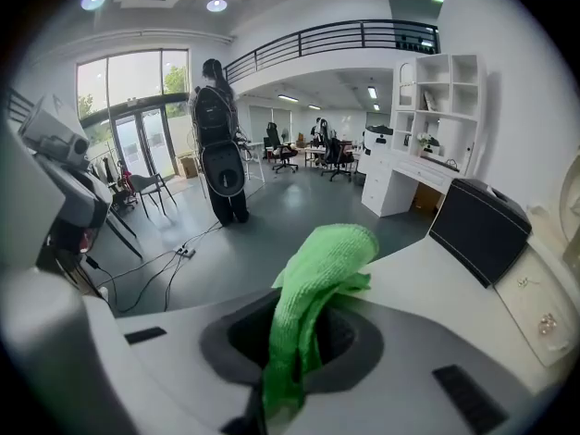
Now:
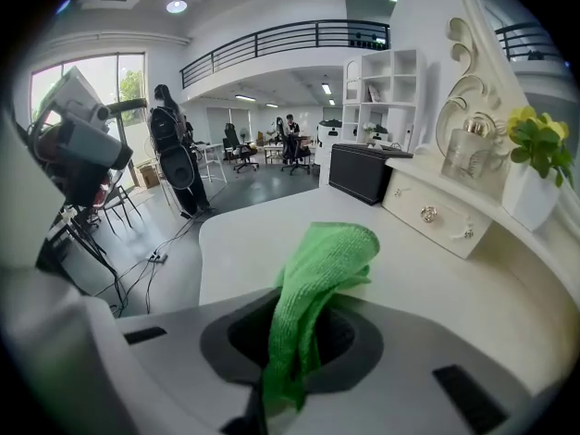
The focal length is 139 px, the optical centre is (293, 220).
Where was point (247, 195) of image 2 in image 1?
[284, 198]
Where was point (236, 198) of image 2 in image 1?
[272, 200]
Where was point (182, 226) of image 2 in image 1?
[216, 221]
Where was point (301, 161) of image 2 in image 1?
[342, 167]
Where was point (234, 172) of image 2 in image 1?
[273, 172]
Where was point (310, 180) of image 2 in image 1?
[351, 189]
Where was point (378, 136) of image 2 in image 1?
[430, 148]
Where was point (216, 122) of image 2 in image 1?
[258, 121]
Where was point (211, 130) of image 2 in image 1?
[253, 129]
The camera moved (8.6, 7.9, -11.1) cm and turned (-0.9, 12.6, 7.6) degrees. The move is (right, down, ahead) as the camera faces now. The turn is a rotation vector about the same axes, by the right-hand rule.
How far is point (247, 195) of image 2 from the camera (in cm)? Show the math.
Same point in image 1: (284, 198)
Lens distortion: small
Corrected for the turn = (284, 198) rotated by (0.9, -12.6, -7.6) degrees = (249, 198)
Parallax in y = 198 - 195 = 3 px, too small to triangulate
Estimated depth ≈ 207.6 cm
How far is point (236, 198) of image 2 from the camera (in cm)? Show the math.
Same point in image 1: (272, 200)
Lens distortion: small
Corrected for the turn = (272, 200) rotated by (0.9, -12.6, -7.6) degrees = (236, 202)
Parallax in y = 202 - 198 = 4 px, too small to triangulate
Estimated depth ≈ 202.5 cm
